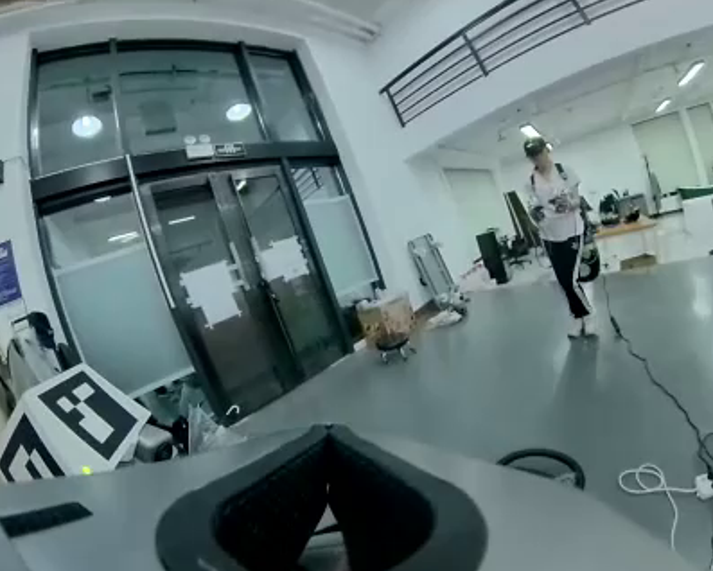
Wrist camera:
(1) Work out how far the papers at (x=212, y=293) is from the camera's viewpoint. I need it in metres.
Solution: About 2.32 meters.
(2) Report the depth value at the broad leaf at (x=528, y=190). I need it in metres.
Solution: Not found.
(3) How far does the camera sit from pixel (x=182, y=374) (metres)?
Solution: About 2.06 meters.
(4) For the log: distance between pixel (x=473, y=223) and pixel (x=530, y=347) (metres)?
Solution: About 4.35 meters.
